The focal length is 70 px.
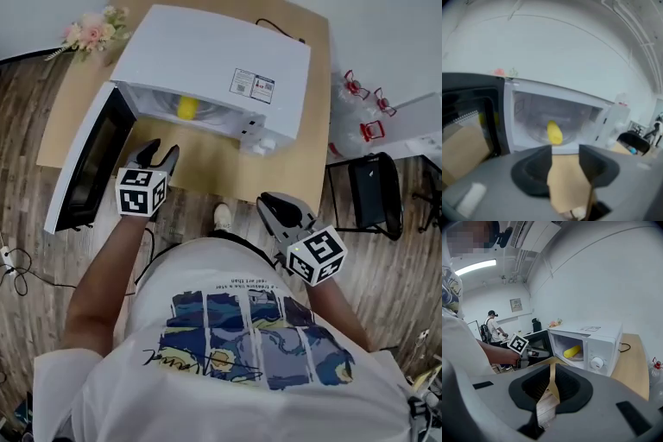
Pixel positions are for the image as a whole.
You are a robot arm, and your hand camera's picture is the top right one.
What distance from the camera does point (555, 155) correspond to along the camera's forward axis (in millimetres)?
253

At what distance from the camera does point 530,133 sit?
284 mm

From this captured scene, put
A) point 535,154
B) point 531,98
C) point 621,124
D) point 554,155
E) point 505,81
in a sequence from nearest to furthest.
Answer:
point 535,154 → point 505,81 → point 621,124 → point 554,155 → point 531,98

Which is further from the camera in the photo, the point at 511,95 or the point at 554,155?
the point at 554,155

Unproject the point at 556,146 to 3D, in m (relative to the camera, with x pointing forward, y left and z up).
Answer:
(0.236, -0.010, -0.130)

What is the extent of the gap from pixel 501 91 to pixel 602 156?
21.1 cm

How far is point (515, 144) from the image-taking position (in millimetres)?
215

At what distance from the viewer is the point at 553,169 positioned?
19.5 cm

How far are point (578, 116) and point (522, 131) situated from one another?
0.947 ft

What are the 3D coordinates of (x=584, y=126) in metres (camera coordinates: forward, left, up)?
(0.287, -0.144, -0.074)

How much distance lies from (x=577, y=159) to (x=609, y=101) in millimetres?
253

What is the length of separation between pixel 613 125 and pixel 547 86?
244 mm

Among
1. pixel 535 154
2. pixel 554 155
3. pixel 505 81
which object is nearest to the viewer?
pixel 535 154

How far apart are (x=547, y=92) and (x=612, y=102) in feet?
0.72

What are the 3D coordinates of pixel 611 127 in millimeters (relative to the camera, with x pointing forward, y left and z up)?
(189, -201, -60)

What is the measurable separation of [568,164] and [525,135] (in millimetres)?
197

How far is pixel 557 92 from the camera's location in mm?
169

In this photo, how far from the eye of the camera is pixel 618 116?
0.17 m

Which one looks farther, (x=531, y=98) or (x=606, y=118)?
(x=531, y=98)

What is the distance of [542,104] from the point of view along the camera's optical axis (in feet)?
1.47

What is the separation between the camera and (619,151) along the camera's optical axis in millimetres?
272

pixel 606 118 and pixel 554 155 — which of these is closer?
pixel 606 118

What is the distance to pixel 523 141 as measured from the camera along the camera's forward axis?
0.782ft
